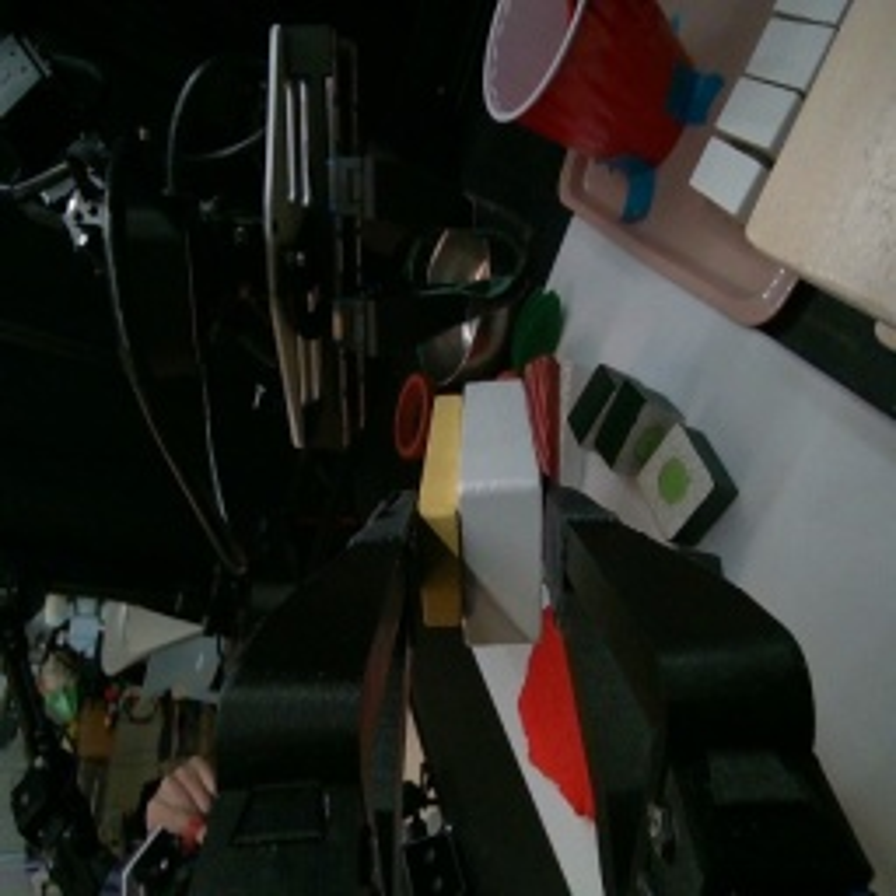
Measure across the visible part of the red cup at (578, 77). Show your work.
Physical size ≈ 11.4 cm
Endpoints: (484, 71), (669, 83)
Apparent size = √((669 − 484)² + (83 − 71)²) = 185 px
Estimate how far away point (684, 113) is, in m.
0.340
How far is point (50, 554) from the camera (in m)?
0.786
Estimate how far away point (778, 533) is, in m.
0.265
